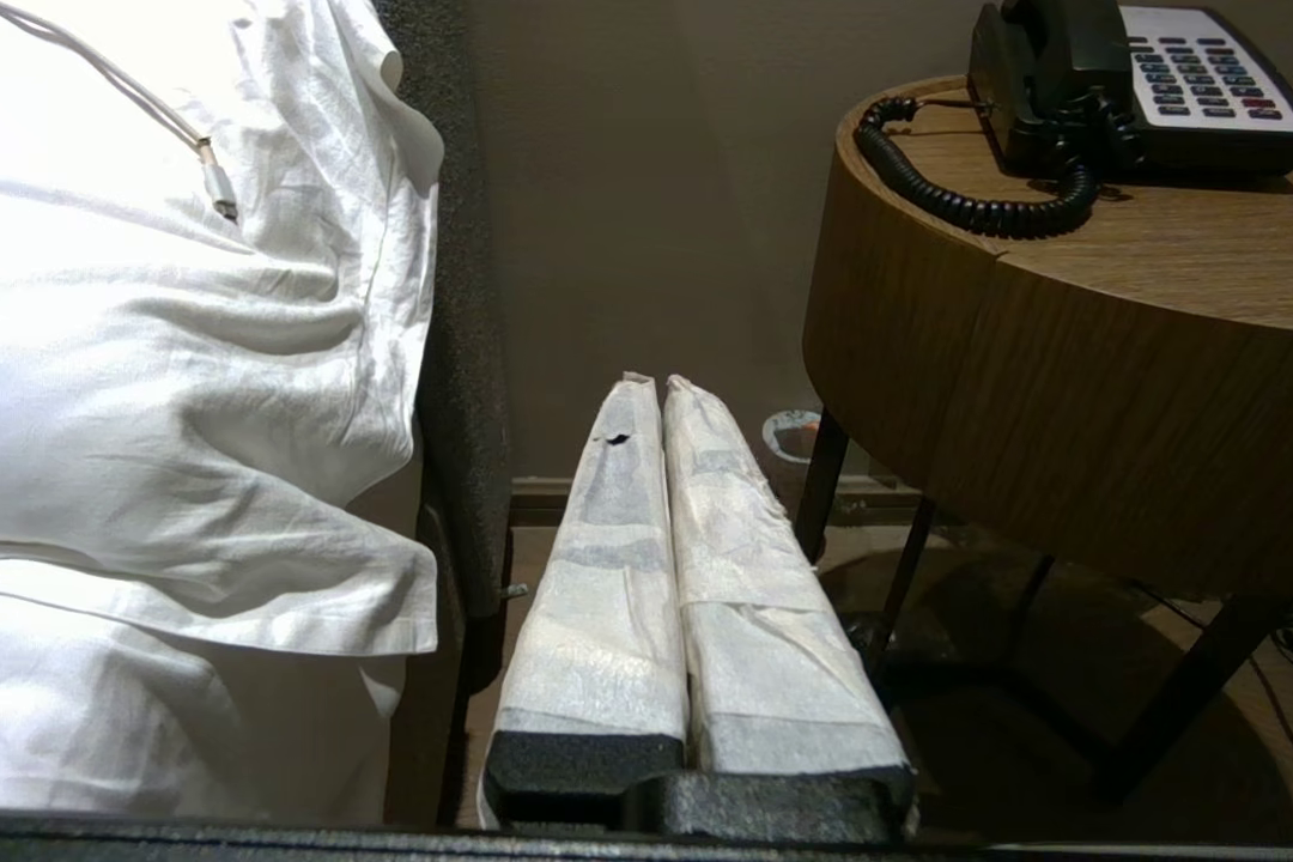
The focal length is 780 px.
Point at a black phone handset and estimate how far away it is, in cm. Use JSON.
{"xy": [1081, 127], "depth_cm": 44.5}
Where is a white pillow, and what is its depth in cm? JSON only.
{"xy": [119, 366], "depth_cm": 27.3}
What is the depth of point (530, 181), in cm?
77.8
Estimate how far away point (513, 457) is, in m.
1.041
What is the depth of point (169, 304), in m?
0.299
